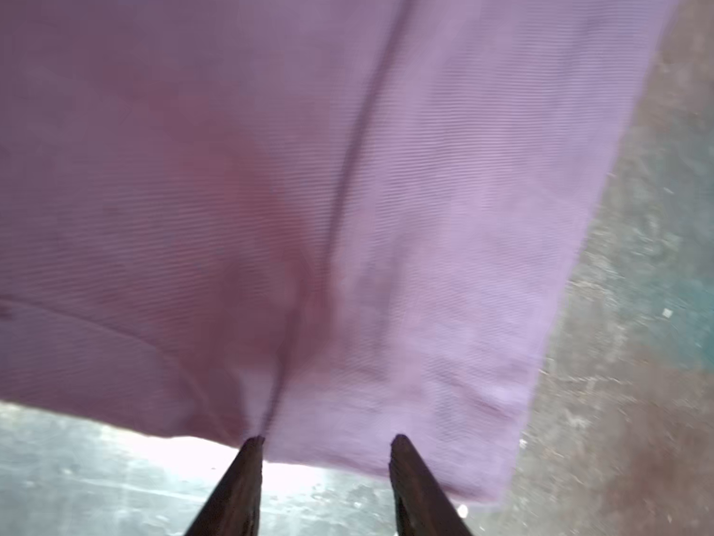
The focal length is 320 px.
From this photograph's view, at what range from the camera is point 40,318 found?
0.306ft

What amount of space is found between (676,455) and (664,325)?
0.505ft

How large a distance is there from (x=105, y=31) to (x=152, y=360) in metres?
0.102

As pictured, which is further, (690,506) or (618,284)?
(690,506)

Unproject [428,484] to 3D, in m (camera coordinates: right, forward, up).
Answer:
(0.016, 0.075, -0.047)

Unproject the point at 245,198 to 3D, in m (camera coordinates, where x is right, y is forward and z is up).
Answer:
(-0.043, 0.117, 0.025)

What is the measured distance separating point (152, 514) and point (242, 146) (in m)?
0.139

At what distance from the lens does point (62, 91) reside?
8.9cm

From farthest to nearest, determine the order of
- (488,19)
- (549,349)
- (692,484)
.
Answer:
(692,484), (549,349), (488,19)

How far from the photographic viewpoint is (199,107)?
4.19 inches

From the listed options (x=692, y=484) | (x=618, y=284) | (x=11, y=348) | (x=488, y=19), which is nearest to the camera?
(x=11, y=348)

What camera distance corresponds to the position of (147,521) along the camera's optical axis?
0.117m

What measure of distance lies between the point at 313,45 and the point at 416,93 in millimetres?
43

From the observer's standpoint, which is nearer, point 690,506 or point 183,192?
point 183,192

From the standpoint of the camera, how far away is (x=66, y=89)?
0.089 meters

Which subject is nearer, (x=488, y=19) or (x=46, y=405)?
(x=46, y=405)

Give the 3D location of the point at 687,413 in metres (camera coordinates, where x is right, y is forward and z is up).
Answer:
(0.326, 0.349, -0.135)

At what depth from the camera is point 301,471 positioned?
0.147 m

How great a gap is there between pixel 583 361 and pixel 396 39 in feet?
0.791

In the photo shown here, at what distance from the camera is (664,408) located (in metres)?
0.323

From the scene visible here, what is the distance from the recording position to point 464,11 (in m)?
0.131

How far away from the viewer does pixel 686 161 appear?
27.4cm

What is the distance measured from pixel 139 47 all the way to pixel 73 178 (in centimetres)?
4.5
